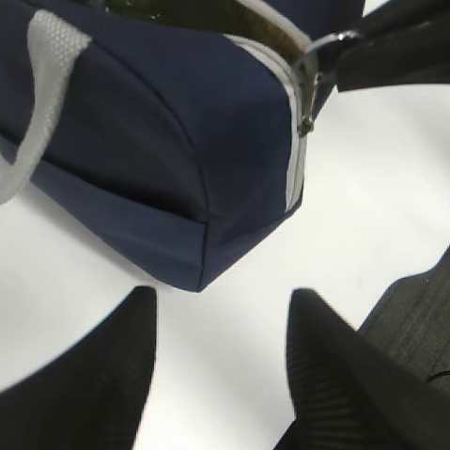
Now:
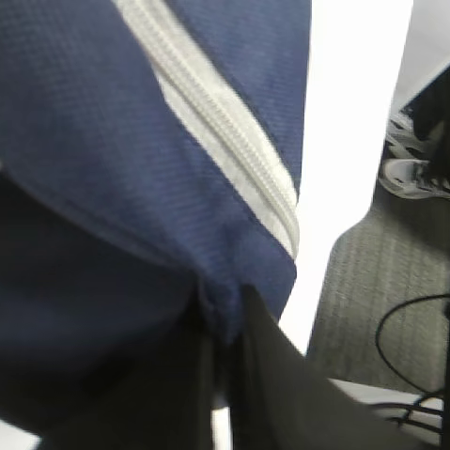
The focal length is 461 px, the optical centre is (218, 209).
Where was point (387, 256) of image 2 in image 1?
out of view
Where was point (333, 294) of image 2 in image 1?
[395, 346]
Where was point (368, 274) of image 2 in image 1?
[438, 341]
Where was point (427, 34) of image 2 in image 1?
out of view
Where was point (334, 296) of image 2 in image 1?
[395, 348]
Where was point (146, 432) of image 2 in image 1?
on the gripper
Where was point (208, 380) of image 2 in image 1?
on the gripper
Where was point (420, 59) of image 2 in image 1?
out of view
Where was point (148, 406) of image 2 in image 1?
on the gripper
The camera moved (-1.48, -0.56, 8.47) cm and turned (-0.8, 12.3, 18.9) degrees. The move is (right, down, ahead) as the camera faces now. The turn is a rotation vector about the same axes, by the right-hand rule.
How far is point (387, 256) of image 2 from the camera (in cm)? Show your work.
Same point in image 1: out of view, so can't triangulate
Depth by eye ≈ 115.7 cm
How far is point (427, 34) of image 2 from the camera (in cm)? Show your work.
Same point in image 1: out of view, so can't triangulate
Depth by eye ≈ 58.3 cm
